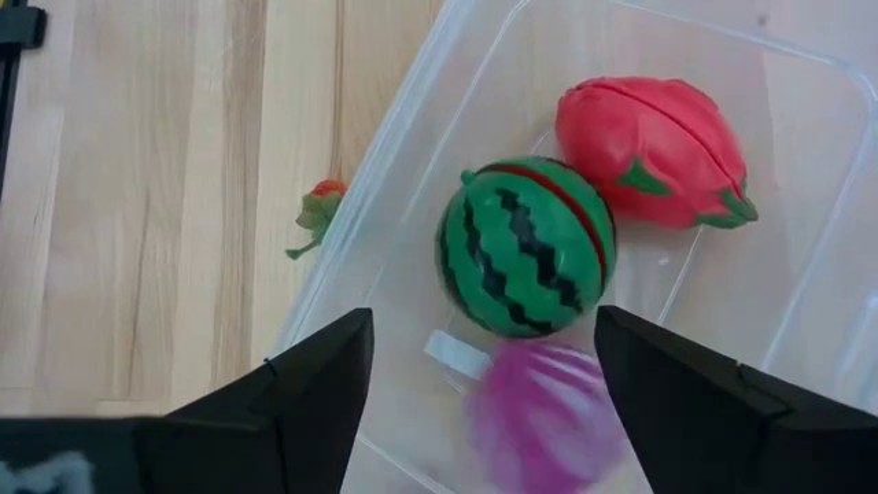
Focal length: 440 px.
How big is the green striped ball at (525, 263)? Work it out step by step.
Actual span ≈ 6.0 cm
Edge pixels: (525, 157), (525, 338)
Span in pixels = 338 − 157 = 181 px
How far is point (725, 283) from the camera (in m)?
0.173
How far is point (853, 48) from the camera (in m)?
0.174
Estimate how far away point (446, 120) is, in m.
0.211
